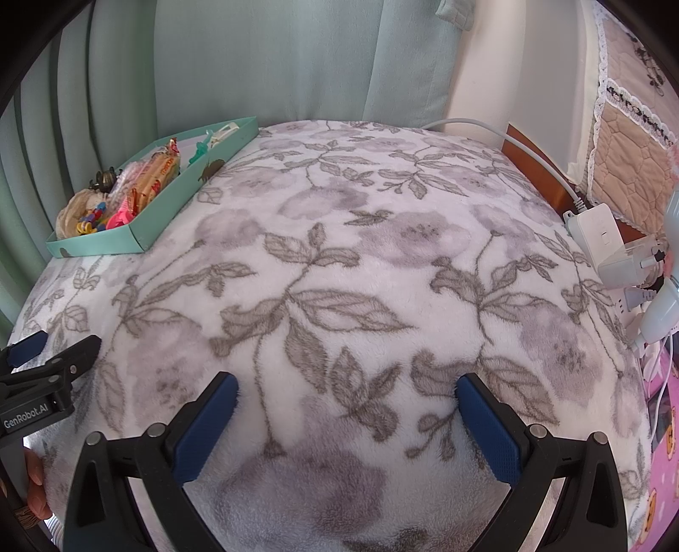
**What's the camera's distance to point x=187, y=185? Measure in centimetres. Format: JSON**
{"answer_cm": 20.5}

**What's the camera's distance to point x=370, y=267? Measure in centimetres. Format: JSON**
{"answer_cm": 15.0}

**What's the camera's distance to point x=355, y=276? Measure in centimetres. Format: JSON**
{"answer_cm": 14.6}

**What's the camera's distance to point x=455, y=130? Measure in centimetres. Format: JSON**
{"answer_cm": 34.7}

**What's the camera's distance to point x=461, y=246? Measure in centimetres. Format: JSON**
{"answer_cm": 16.3}

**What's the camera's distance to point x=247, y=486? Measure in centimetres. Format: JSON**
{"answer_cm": 7.9}

